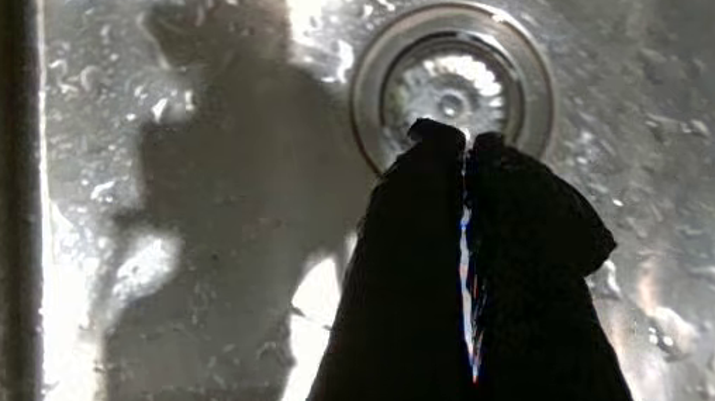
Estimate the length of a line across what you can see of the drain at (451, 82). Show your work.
True span ~ 11.1 cm
Edge pixels: (352, 92), (546, 73)
Span in the image = sqrt((546 - 352)**2 + (92 - 73)**2) = 195 px
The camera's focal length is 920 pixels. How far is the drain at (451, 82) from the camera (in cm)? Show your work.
Distance = focal length * true span / span in the image = 920 * 11.1 / 195 = 52.4 cm
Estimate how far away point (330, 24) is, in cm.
51.1
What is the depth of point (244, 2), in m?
0.509
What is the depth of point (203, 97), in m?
0.510
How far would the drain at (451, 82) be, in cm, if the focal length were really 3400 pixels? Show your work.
Distance = focal length * true span / span in the image = 3400 * 11.1 / 195 = 193.5 cm
